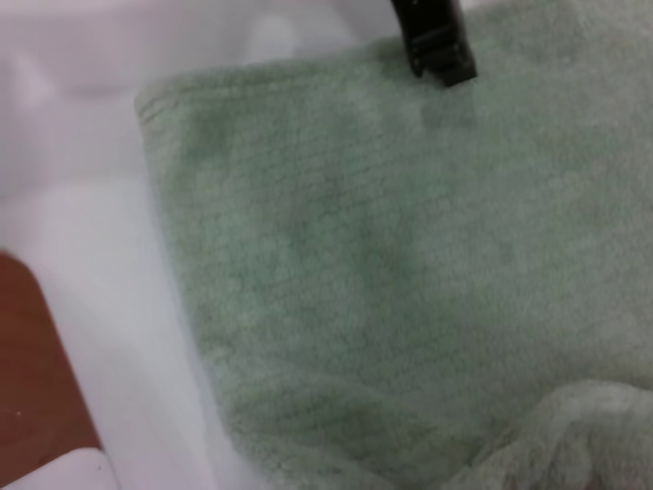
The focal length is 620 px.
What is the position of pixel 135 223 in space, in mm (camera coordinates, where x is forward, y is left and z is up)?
(311, 99, 12)

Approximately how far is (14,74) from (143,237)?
0.12m

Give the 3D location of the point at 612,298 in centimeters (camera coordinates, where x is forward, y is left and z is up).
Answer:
(30.3, -13.6, -2.5)

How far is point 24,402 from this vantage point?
27.3 centimetres

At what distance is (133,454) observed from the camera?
0.880ft

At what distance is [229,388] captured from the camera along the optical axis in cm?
27.1

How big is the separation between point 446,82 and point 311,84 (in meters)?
0.07

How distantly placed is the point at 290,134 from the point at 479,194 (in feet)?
0.34

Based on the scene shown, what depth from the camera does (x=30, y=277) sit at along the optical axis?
0.971ft

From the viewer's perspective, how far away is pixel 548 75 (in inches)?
13.98

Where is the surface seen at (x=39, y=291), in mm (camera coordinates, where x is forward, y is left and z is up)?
(294, 138, -21)

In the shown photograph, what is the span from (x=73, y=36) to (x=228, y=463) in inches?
9.91

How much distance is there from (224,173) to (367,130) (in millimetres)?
80

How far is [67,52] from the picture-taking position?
0.35m

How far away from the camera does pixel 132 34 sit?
357 mm

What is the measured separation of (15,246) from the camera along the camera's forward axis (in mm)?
302

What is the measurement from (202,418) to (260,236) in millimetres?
89

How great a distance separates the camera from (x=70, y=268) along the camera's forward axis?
0.30 metres
